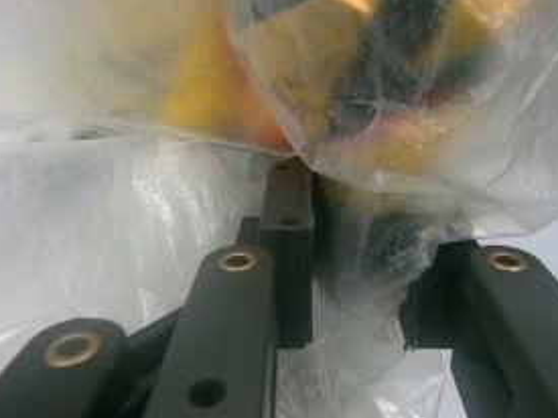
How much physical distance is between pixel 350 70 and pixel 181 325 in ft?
0.182

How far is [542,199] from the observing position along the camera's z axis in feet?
0.278

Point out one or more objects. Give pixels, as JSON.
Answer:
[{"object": "clear plastic bag", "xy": [453, 116]}]

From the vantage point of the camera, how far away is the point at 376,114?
0.084m

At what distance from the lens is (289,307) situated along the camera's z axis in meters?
0.087

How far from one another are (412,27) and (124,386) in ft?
0.242

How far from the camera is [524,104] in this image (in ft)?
0.252

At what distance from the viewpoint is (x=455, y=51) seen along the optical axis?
75mm

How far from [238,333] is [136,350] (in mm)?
17

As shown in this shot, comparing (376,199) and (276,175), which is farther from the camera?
(276,175)

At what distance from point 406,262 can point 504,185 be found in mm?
24

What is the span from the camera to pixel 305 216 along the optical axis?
0.294 ft

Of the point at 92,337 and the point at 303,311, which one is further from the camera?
the point at 303,311

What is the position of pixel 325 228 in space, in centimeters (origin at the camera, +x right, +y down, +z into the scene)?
(1.1, 0.4, 10.2)

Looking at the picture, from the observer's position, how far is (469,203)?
0.275ft

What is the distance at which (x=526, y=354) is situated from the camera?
0.056 metres

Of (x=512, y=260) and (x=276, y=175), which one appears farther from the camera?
(x=276, y=175)

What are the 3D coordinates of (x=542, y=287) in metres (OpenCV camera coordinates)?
(0.044, 0.013, 0.069)
